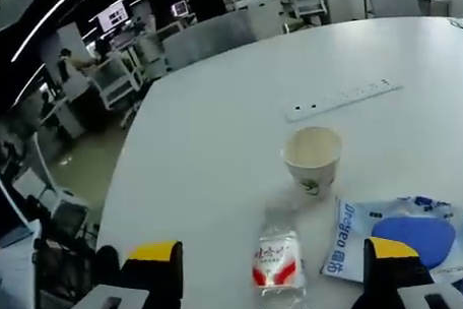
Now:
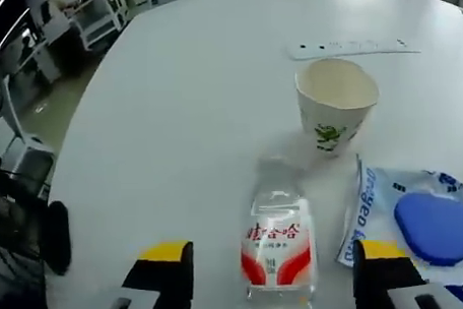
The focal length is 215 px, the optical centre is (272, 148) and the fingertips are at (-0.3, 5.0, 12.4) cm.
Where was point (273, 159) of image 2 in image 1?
[275, 205]
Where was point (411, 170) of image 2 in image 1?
[388, 199]
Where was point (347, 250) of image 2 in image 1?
[330, 264]
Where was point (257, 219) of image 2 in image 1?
[260, 245]
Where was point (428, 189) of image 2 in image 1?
[404, 212]
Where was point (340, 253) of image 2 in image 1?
[323, 267]
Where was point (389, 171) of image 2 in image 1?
[366, 203]
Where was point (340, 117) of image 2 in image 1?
[316, 173]
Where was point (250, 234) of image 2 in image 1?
[257, 255]
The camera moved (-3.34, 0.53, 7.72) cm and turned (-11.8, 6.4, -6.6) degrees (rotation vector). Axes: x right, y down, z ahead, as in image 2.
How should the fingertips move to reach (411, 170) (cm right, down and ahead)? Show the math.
In image 1: (388, 199)
Lens distortion: too large to triangulate
Estimated depth: about 19.2 cm
Right of the camera: about 14.7 cm
Down from the camera: about 2.3 cm
Offset = (right, down, depth) - fingertips = (14.7, 2.3, 19.2) - (-0.3, 5.0, 12.4) = (15.0, -2.7, 6.8) cm
Between the fingers? no
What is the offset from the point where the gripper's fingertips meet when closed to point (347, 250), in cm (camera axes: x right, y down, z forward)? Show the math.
In image 1: (330, 264)
Lens distortion: large, but it mostly cancels out here
Without the rotation = (330, 264) rotated by (11.8, -6.4, 6.6) degrees = (291, 214)
Shift in x = 291 - 347 = -56 px
Pixels from centre = 291 - 272 = 19 px
Depth = (focal length * move right - pixels from centre * move ahead) / shift = (215 * (-3.34) - 19 * 7.72) / (-56) = (-718.1 - 146.68) / (-56) = -864.78 / (-56) = 15.4 cm
Right of the camera: about 6.1 cm
Down from the camera: about 8.4 cm
Offset = (right, down, depth) - fingertips = (6.1, 8.4, 15.4) - (-0.3, 5.0, 12.4) = (6.4, 3.4, 3.0) cm
Between the fingers? no
